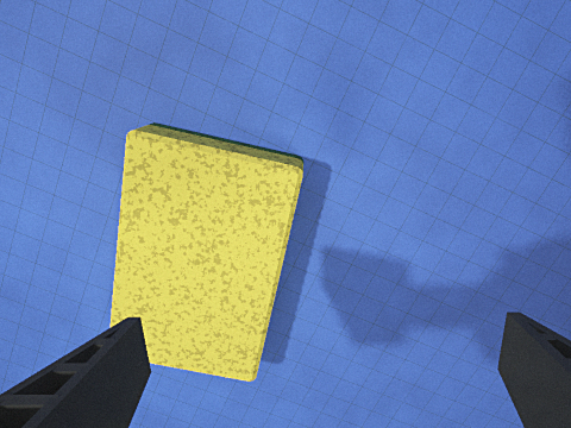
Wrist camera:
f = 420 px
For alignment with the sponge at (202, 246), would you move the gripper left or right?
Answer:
Left.
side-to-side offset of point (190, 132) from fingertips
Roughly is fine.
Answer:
Left: 6cm.
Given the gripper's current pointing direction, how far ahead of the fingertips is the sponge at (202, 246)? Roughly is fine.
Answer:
Approximately 7cm.
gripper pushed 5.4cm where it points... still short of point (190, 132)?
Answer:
Yes.
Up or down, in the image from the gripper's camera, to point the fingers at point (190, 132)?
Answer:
Up.
